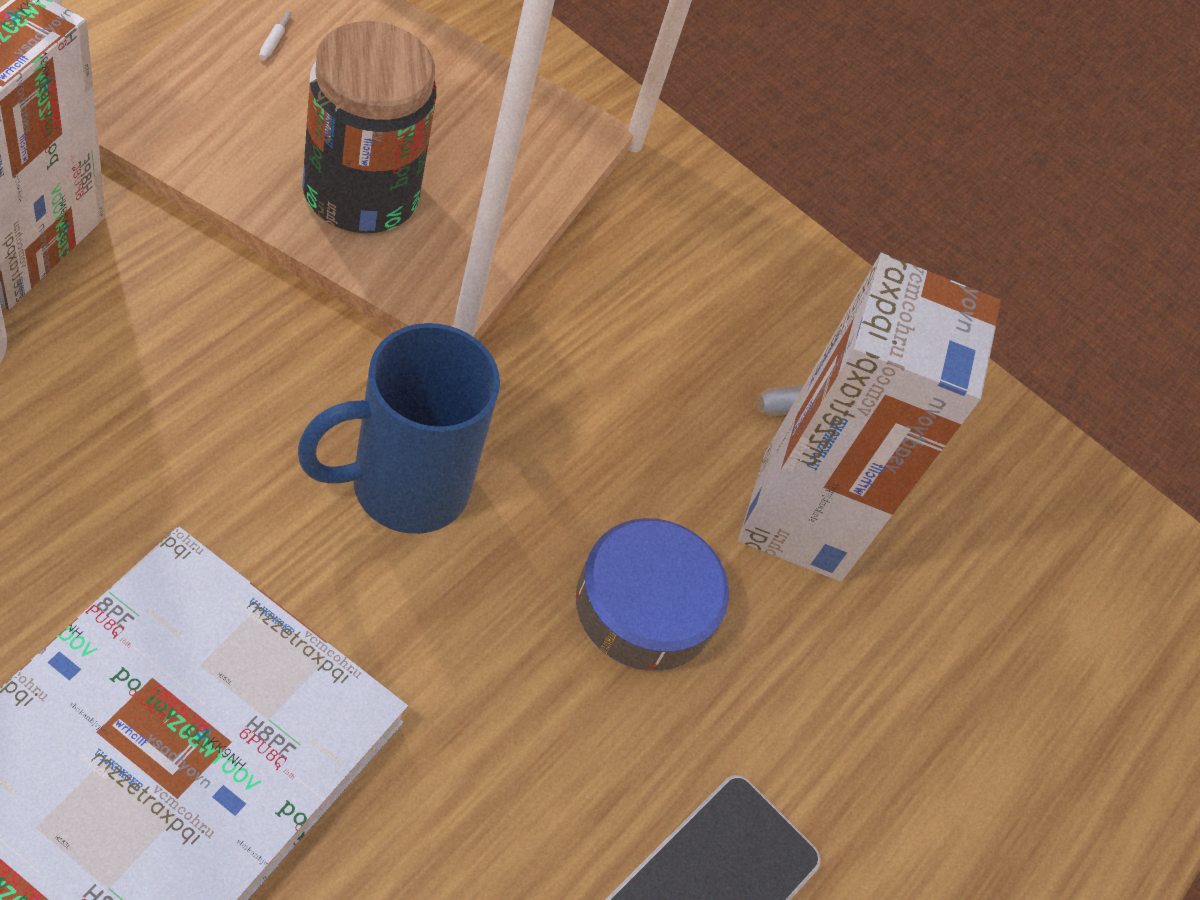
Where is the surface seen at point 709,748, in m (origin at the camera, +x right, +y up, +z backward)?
(0.062, -0.168, -0.838)

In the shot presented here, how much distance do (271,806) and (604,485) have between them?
0.939 feet

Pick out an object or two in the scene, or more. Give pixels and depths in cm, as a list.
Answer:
- mug [403, 452]: 79.8 cm
- can [651, 594]: 84.2 cm

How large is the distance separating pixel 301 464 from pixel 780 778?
12.60 inches

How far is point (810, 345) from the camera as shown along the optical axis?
101.1 centimetres

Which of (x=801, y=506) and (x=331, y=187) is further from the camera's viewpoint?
(x=331, y=187)

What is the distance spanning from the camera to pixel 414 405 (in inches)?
34.47

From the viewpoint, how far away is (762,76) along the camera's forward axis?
2081 millimetres

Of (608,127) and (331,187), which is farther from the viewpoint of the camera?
(608,127)

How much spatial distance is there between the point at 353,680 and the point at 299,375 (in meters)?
0.215

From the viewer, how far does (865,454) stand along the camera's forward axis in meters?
0.809

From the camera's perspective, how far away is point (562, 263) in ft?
3.288

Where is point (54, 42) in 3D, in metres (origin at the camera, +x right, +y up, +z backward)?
(-0.290, 0.217, -0.792)

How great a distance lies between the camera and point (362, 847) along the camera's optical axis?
2.516 ft

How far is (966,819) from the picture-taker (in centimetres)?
84.8

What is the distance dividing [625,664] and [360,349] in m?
0.261

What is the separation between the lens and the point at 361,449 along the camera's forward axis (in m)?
0.836

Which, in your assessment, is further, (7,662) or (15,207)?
(15,207)
